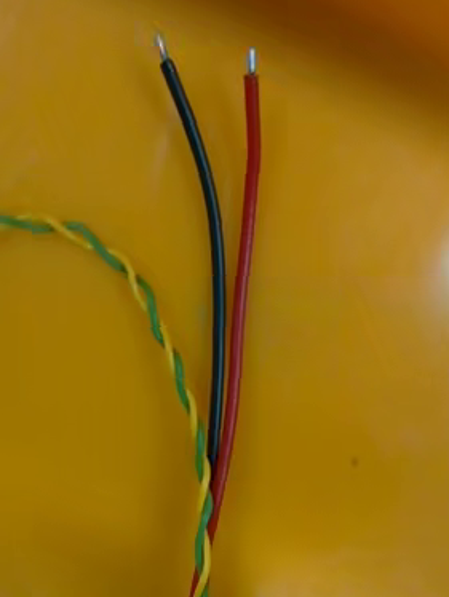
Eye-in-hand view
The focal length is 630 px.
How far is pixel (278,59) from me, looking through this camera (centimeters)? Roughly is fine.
roughly 9 cm
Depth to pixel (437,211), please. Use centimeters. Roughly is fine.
roughly 10 cm
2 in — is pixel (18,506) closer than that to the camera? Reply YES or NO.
NO
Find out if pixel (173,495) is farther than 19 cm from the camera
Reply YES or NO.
NO
